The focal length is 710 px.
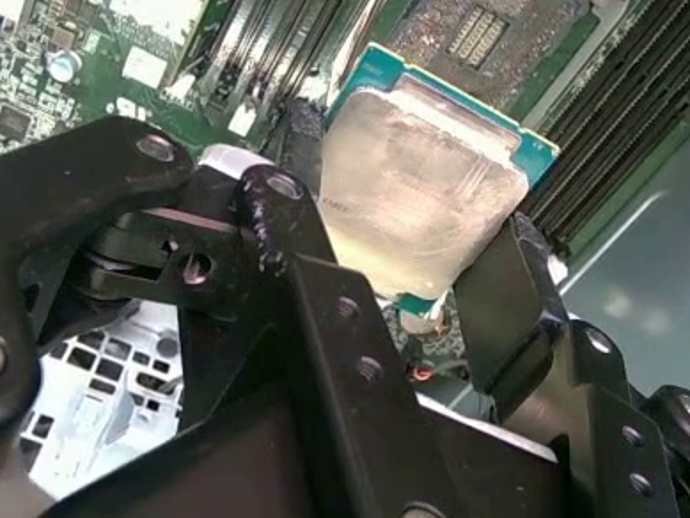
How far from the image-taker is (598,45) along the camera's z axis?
0.24 m

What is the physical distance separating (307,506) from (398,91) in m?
0.09

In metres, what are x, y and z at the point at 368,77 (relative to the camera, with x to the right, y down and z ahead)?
(0.004, -0.034, 0.132)

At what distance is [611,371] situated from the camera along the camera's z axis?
112 mm

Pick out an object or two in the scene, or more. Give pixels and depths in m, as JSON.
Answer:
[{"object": "cpu", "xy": [414, 180], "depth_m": 0.141}]

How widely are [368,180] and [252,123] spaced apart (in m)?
0.11

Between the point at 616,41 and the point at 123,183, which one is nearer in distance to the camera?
the point at 123,183

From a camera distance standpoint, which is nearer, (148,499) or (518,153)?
(148,499)

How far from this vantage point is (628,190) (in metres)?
0.27

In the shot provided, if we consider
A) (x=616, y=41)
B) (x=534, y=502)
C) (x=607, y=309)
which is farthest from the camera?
(x=607, y=309)

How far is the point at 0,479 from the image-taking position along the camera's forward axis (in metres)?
0.06

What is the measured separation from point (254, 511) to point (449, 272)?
0.319 ft

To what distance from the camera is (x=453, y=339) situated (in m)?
0.32

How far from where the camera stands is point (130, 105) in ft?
0.84

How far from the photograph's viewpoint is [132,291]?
0.10 m

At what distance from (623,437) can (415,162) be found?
0.220 ft

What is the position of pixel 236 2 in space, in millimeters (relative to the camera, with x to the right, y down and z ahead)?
(-35, -84, 228)

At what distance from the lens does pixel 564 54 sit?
0.785 feet
